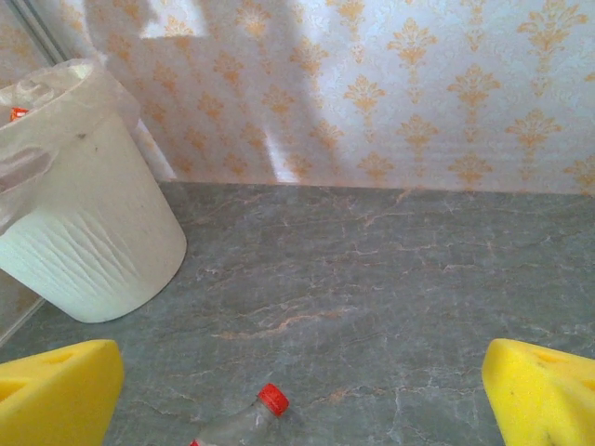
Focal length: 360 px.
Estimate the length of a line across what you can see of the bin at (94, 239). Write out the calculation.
Real size ≈ 37.6 cm
Edge pixels: (29, 76), (116, 317)
Apparent size = √((116 - 29)² + (317 - 76)²) = 256 px
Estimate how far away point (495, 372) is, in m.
0.089
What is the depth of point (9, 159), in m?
0.359
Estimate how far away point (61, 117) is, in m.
0.385
